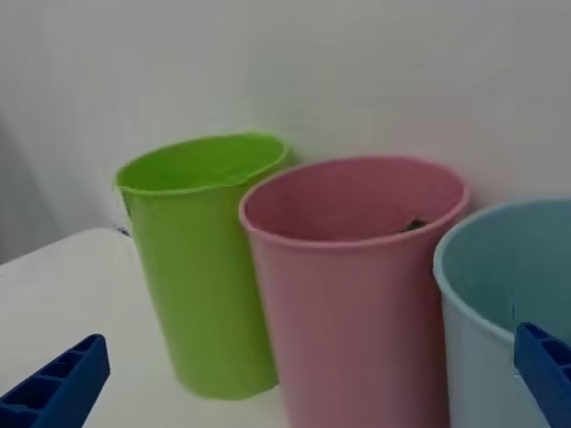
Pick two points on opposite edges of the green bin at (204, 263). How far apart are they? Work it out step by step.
Real size ≈ 27.1 cm
Opposite edges: (195, 139), (275, 384)
Size in pixels = sqrt((275 - 195)^2 + (384 - 139)^2) = 258 px
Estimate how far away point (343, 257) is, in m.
0.330
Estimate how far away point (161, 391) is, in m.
0.564
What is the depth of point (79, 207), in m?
1.049
